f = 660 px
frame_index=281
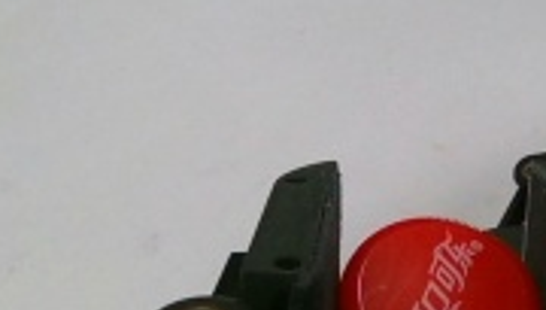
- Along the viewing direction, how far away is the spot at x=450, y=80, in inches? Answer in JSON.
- {"value_in": 14.9}
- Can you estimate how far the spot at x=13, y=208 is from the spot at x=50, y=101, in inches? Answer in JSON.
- {"value_in": 2.7}
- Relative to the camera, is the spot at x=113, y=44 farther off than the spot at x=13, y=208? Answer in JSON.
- {"value": true}
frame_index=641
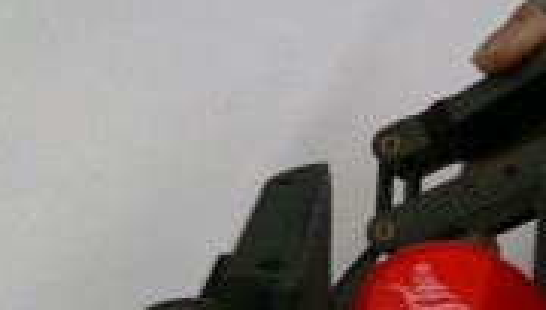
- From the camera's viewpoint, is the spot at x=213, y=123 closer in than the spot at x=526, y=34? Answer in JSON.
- {"value": false}
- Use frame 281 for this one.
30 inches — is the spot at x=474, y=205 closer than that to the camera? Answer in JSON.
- {"value": true}
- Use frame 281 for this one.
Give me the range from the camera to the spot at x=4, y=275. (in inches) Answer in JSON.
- {"value_in": 12.2}
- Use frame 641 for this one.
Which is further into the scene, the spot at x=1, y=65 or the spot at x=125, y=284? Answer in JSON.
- {"value": "spot at x=1, y=65"}
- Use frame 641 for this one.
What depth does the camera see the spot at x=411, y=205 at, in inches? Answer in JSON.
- {"value_in": 6.4}
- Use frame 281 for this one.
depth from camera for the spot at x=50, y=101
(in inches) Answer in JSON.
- {"value_in": 14.8}
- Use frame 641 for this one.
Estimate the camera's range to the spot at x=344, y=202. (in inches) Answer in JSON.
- {"value_in": 12.8}
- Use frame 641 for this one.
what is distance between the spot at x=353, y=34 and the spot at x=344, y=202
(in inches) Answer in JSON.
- {"value_in": 4.8}
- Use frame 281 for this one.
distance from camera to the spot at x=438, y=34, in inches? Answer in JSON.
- {"value_in": 15.9}
